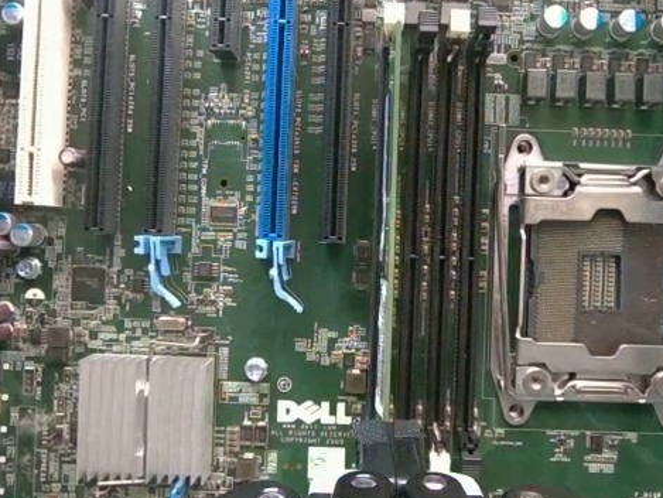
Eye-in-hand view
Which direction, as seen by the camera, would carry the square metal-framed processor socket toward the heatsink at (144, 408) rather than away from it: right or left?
Left.

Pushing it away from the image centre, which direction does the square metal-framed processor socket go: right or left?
Right.

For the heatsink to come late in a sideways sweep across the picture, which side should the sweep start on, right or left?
Right.

